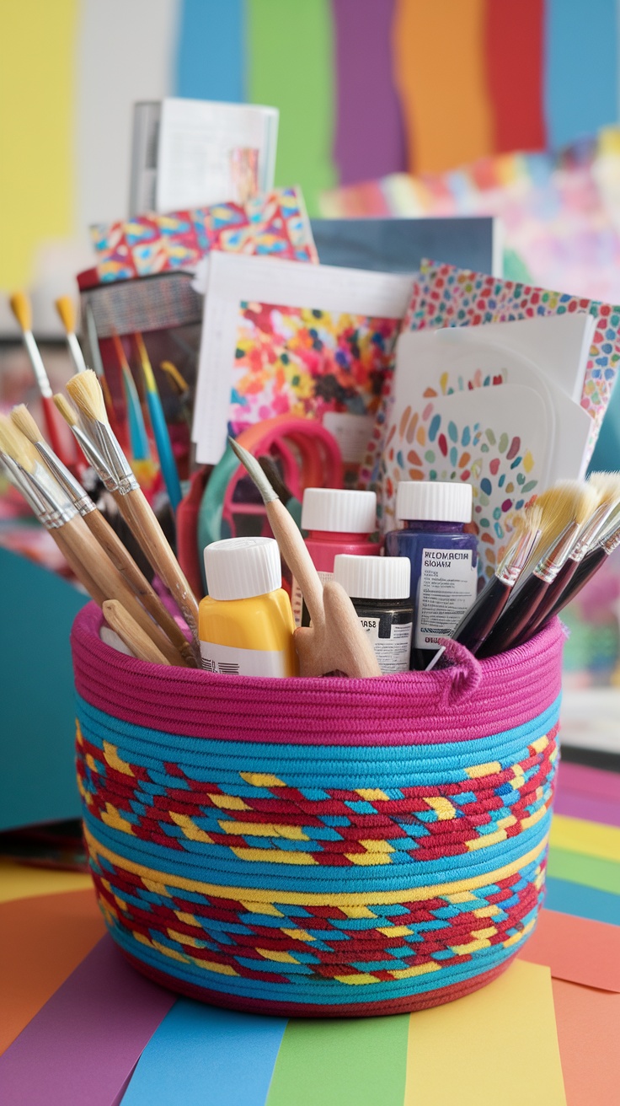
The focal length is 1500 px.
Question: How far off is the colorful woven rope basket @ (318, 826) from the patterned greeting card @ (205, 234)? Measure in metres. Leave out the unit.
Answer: 0.376

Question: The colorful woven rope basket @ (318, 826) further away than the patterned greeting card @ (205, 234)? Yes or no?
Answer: No.

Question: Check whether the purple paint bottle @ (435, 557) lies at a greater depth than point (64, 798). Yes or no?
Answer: No.

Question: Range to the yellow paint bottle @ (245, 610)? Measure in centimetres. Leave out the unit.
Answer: 57.5

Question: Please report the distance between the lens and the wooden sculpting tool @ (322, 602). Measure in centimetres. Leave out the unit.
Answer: 57.9

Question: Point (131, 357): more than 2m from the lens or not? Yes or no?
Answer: No.

